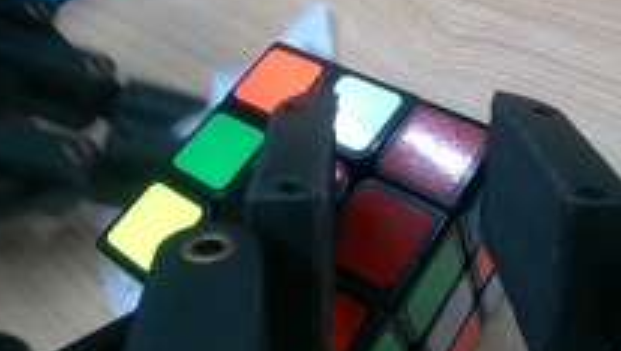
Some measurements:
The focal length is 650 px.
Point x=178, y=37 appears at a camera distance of 23.8 centimetres.
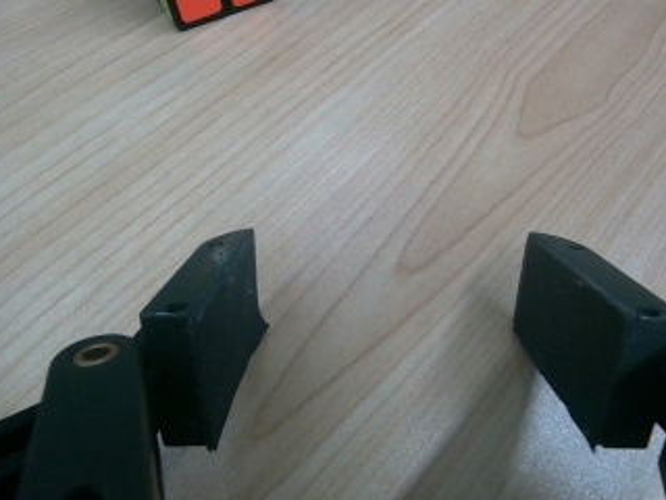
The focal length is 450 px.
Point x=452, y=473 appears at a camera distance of 9.0 centimetres.
